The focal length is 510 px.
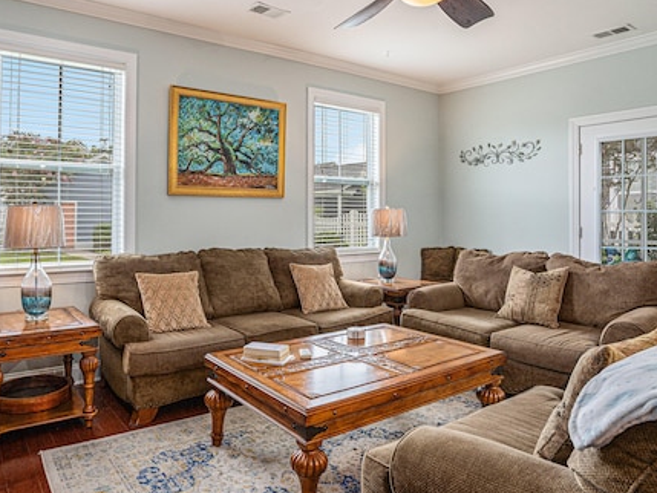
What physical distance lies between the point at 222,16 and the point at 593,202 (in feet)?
12.0

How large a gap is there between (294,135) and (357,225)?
121 centimetres

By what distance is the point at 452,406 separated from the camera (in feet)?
10.8

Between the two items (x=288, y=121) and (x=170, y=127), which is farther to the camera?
(x=288, y=121)

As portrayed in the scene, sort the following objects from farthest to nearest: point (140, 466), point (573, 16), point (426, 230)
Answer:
1. point (426, 230)
2. point (573, 16)
3. point (140, 466)

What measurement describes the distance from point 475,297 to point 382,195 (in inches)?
65.5

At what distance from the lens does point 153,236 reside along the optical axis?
3892mm

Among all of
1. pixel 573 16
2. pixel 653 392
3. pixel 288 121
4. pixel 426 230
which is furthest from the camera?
pixel 426 230

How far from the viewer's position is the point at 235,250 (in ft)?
13.4

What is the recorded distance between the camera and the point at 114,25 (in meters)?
3.61

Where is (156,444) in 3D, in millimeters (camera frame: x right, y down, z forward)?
(-898, 1029, 2653)

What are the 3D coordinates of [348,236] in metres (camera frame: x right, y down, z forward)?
(0.19, -0.11, 5.29)

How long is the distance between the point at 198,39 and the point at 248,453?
317cm

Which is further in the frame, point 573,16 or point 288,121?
point 288,121

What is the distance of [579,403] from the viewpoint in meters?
1.26

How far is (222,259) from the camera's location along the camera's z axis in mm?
3924

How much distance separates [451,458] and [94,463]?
1.84m

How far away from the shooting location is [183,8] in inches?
141

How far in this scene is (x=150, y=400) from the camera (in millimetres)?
2903

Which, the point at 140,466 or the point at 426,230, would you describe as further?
the point at 426,230

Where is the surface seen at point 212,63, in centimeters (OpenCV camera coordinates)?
(-98, -154, 413)

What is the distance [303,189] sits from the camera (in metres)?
4.84

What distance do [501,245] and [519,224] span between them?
0.30 meters
